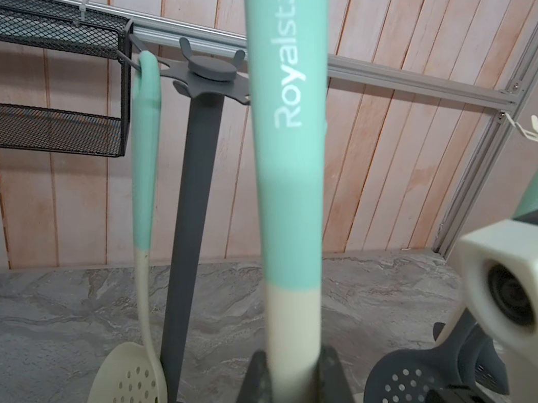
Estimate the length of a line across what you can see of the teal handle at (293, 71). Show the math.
Physical size ≈ 1.4 cm
Opposite edges: (249, 72), (326, 71)
Size in pixels = √((326 − 249)² + (72 − 71)²) = 77 px
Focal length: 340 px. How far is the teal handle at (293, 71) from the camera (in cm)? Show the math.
Distance from the camera = focal length × physical size / size in pixels = 340 × 1.4 / 77 = 6.2 cm
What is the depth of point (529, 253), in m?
0.083
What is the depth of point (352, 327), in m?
0.585
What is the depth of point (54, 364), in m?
0.426
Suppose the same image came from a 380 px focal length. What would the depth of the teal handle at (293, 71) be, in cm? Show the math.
Distance from the camera = focal length × physical size / size in pixels = 380 × 1.4 / 77 = 6.9 cm
